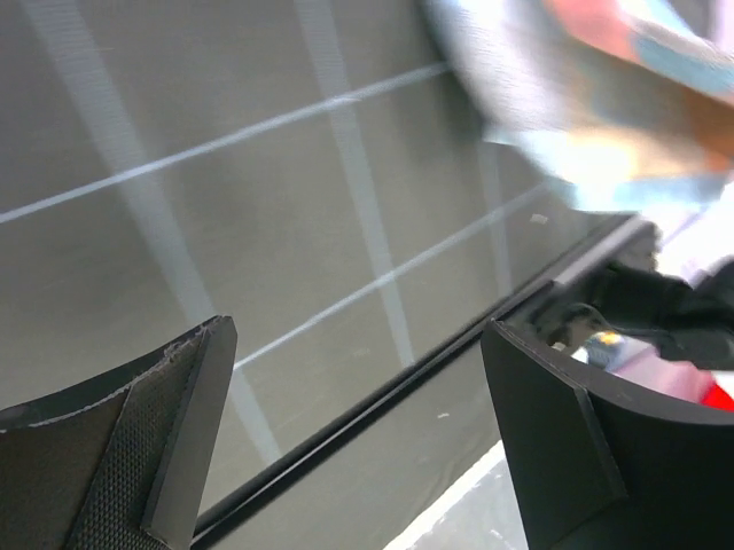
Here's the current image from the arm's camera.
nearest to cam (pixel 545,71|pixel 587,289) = pixel 545,71
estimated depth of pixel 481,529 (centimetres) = 41.2
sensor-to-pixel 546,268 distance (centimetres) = 38.4
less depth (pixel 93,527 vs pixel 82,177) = pixel 93,527
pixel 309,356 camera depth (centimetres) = 26.3
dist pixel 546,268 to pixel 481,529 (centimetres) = 24.7
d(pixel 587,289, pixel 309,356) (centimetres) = 27.6
